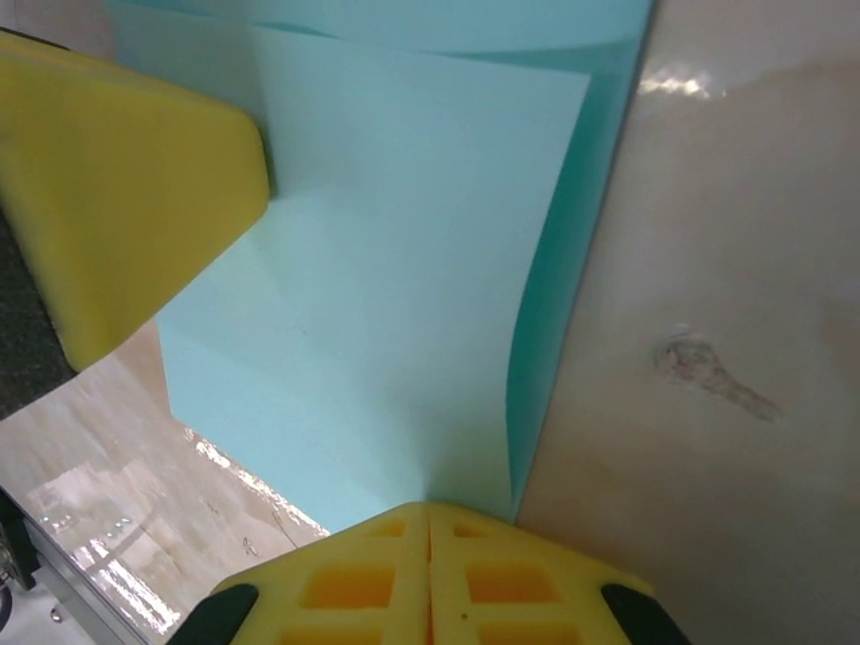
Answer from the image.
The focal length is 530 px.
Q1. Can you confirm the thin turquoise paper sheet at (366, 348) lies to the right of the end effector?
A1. no

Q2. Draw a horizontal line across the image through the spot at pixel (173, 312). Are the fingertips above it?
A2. no

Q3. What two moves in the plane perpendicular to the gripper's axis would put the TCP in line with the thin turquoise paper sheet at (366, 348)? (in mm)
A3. left 11 and up 31

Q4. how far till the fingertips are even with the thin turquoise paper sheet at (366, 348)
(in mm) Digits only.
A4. 9

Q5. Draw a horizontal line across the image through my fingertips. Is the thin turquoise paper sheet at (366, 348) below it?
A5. no

